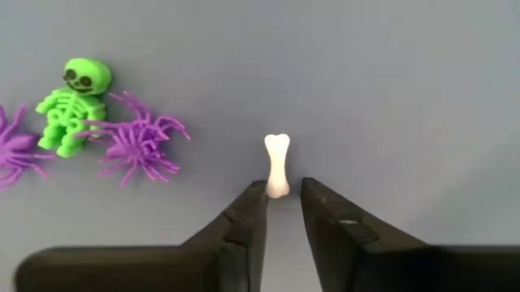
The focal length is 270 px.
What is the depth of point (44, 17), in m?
0.087
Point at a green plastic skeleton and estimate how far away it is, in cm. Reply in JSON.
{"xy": [71, 105], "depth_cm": 8.4}
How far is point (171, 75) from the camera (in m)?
0.093
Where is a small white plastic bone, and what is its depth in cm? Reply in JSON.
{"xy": [277, 165], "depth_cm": 10.1}
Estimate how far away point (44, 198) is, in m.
0.102
